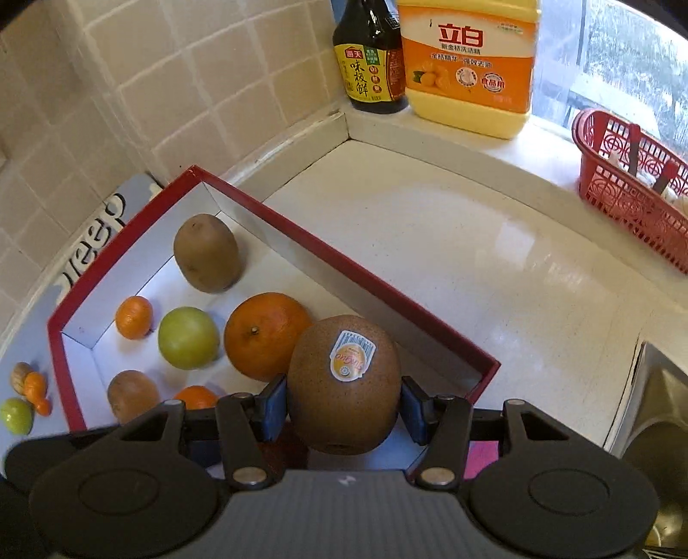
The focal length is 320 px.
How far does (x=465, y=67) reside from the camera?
0.782 ft

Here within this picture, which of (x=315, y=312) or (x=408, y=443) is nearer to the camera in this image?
(x=408, y=443)

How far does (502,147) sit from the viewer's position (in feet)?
0.962

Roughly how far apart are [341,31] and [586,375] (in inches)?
17.03

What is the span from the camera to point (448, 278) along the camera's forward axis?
0.878ft

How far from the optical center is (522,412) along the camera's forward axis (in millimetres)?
76

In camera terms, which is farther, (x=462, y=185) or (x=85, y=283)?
(x=462, y=185)

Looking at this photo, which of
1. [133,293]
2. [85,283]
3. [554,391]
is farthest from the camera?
[133,293]

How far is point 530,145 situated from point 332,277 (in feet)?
0.929

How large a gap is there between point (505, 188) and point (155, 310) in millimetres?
382

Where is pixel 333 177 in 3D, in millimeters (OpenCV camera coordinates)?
(-16, -153, 367)

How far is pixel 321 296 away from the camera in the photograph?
0.243 metres

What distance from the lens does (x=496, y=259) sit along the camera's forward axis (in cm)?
27.1

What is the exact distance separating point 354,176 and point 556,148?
9.81 inches

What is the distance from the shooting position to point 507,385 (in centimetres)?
21.2

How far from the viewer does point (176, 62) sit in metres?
0.200

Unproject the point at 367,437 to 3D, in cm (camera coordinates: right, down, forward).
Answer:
(0.8, 4.8, 11.0)

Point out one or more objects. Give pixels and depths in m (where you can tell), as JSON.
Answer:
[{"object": "dark sauce bottle", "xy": [372, 65], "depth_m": 0.291}, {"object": "red basket", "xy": [632, 185]}, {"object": "sticker", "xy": [352, 355], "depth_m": 0.112}, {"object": "orange-and-yellow detergent jug", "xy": [471, 69], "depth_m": 0.237}, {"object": "metal sink", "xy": [654, 422]}]
